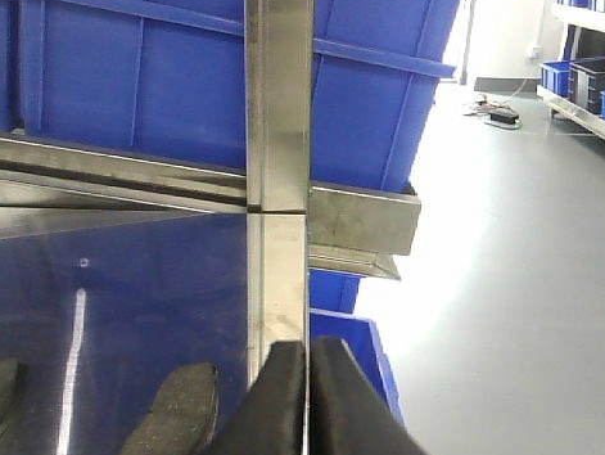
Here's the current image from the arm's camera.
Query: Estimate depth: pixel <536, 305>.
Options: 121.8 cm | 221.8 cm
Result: 221.8 cm
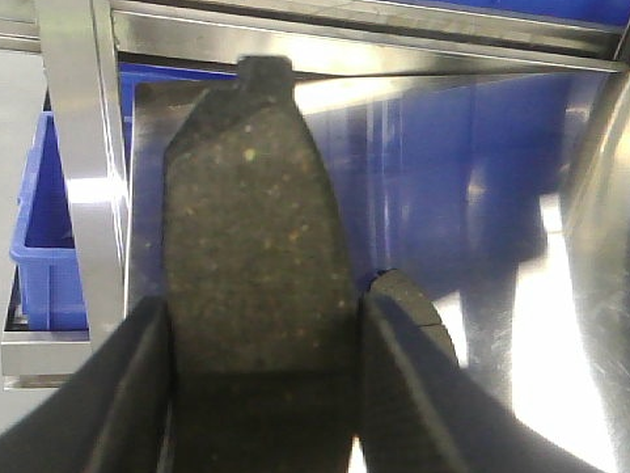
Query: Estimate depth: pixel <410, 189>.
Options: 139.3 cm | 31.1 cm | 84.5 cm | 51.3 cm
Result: 51.3 cm
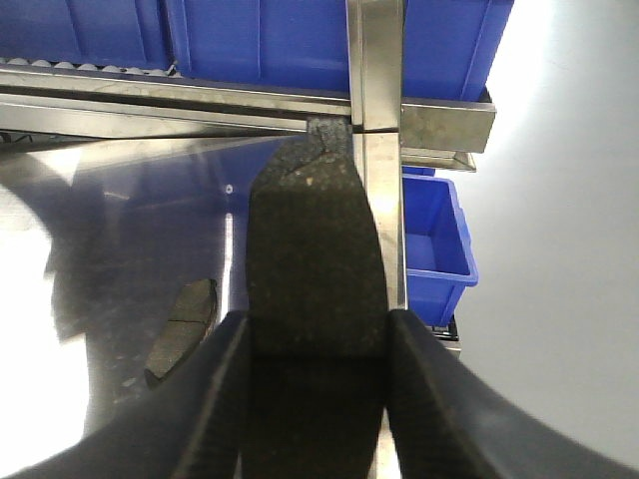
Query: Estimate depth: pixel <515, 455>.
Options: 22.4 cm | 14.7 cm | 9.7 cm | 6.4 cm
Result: 6.4 cm
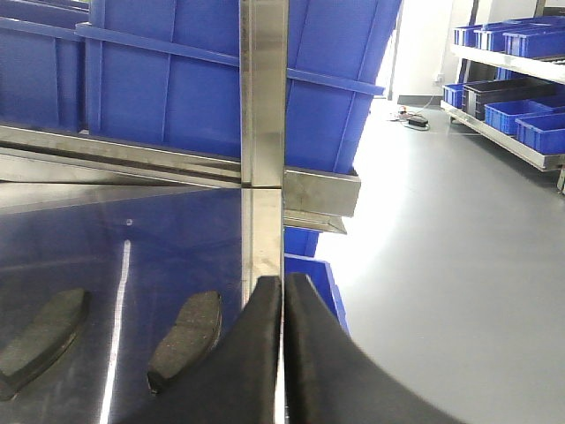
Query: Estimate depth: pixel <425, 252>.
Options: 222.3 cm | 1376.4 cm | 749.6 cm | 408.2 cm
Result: 222.3 cm
